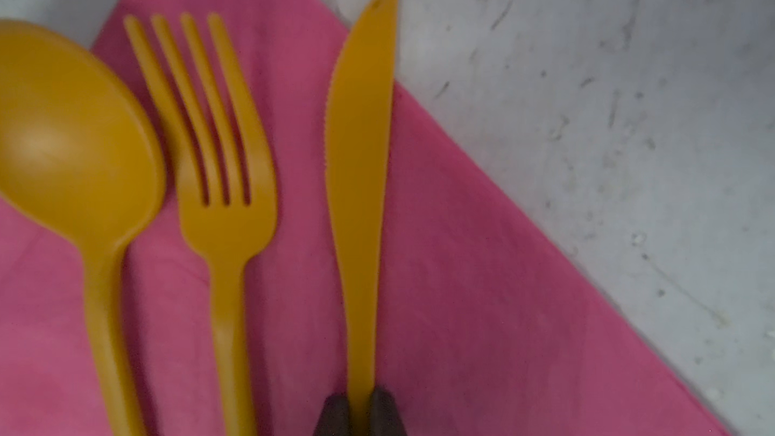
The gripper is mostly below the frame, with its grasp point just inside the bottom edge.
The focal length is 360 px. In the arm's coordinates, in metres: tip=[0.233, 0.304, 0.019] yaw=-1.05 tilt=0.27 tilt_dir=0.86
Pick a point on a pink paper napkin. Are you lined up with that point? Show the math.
Pink paper napkin: pixel (516, 339)
Where the gripper would land: (352, 410)
Offset right in the image ≈ 0.040 m
Offset up in the image ≈ 0.021 m
Image right, in the arm's axes = (cos(yaw), sin(yaw)) = (cos(-1.05), sin(-1.05)) = (0.498, -0.867)
Image up, in the arm's axes = (-sin(yaw), cos(yaw)) = (0.867, 0.498)
Move = offset right × image right + offset up × image up = 0.040 × (0.498, -0.867) + 0.021 × (0.867, 0.498) = (0.038, -0.024) m
New position = tip + move = (0.233, 0.304) + (0.038, -0.024) = (0.271, 0.280) m
Distance to move = √(0.038² + (-0.024)²) = 0.045 m
Lined up (within 0.02 m)? 0.045 ≥ 0.02, so no
